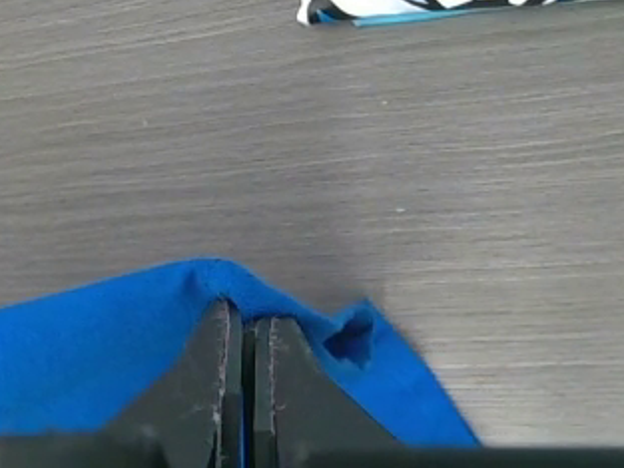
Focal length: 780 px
Question: Which one's nearer, the surface at (74, 86) or the surface at (613, 301)? Reply in plain English.
Answer: The nearer one is the surface at (613, 301).

Question: Need to know the nearer one: the surface at (327, 118) or the surface at (94, 341). Reply in plain English.
Answer: Looks like the surface at (94, 341).

Question: Depth reading at the surface at (405, 224)? Reply in plain English.
Answer: Looks like 440 millimetres.

